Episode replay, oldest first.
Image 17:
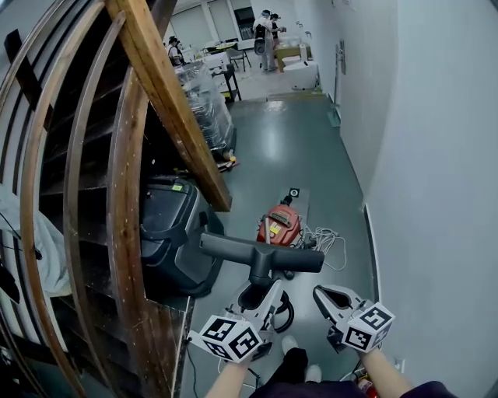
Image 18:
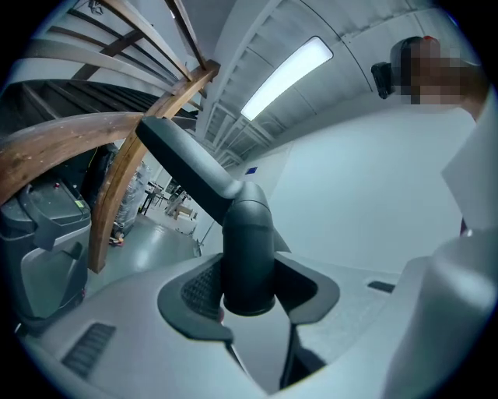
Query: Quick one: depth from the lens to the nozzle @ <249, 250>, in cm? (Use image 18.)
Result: 8
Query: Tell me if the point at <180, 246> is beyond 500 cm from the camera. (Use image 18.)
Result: no
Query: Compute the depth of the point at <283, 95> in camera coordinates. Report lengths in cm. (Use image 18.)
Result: 113
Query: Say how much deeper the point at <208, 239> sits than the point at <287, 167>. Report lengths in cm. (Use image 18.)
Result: 82
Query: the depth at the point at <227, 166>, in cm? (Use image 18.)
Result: 330
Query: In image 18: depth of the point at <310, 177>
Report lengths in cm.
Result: 84
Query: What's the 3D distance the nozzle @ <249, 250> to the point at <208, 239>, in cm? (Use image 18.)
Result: 212
